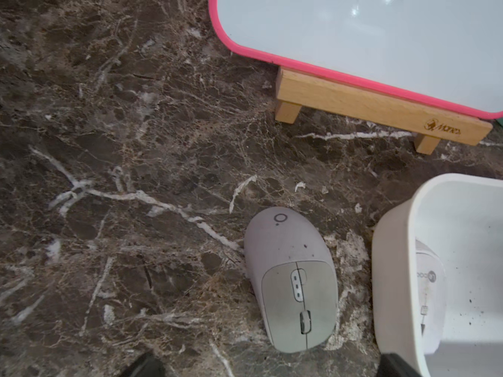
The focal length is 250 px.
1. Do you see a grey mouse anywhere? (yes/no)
Yes
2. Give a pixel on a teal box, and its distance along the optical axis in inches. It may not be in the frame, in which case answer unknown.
unknown
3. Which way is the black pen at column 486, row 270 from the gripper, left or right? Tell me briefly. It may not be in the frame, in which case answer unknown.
unknown
